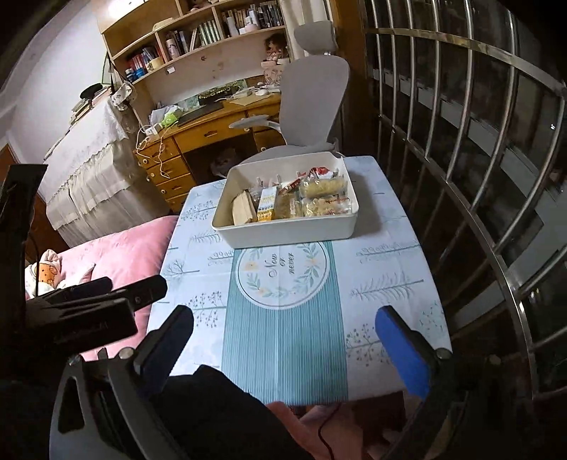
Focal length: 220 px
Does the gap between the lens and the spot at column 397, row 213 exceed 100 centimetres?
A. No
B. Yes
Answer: A
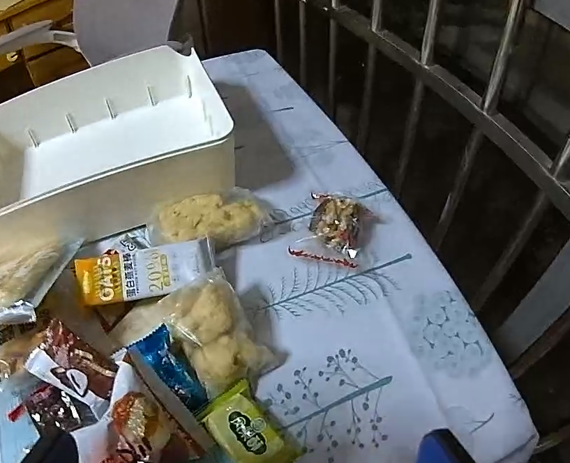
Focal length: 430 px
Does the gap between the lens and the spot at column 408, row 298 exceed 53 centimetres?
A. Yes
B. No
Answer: B
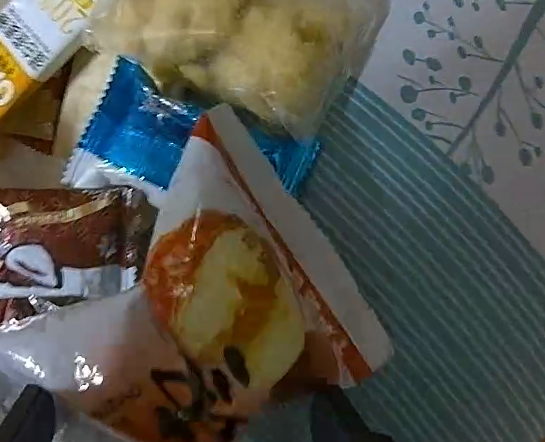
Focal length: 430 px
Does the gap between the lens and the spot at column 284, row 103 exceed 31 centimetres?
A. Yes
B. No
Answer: B
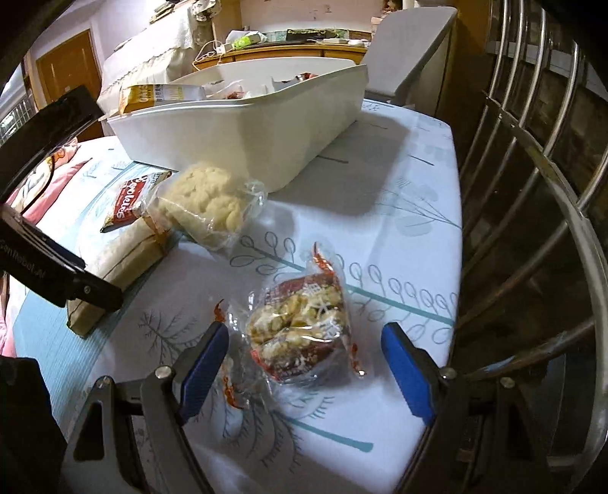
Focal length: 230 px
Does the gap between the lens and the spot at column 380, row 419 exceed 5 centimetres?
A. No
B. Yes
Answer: B
